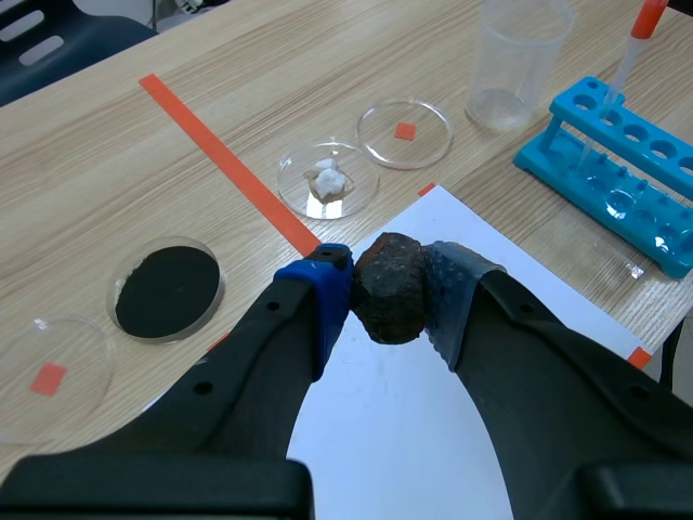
Which of the spot at x=99, y=208 and the spot at x=327, y=39 is at the front, depth-wise?
A. the spot at x=99, y=208
B. the spot at x=327, y=39
Answer: A
Any idea how far the spot at x=327, y=39 is from the spot at x=108, y=153?
A. 0.180 metres
B. 0.278 metres
C. 0.116 metres
Answer: B
Of the spot at x=62, y=170 and the spot at x=44, y=41, which one is farther from the camera?
A. the spot at x=62, y=170
B. the spot at x=44, y=41
Answer: B
